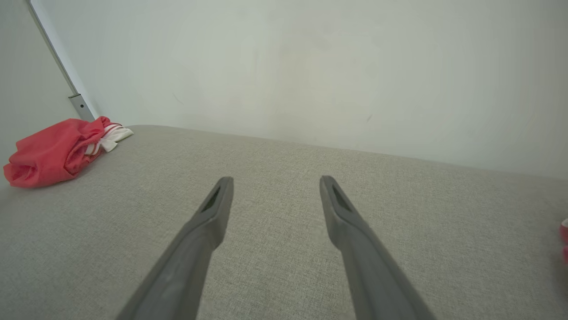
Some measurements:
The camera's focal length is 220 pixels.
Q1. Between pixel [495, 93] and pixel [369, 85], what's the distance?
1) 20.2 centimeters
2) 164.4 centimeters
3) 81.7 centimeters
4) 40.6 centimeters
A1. 1)

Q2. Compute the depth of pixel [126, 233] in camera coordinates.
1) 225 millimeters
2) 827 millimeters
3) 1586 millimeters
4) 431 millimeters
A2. 1)

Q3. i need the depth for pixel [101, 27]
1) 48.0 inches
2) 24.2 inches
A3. 2)

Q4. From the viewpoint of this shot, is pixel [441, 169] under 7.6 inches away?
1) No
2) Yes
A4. 1)

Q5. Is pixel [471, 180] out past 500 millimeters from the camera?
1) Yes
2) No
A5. 2)

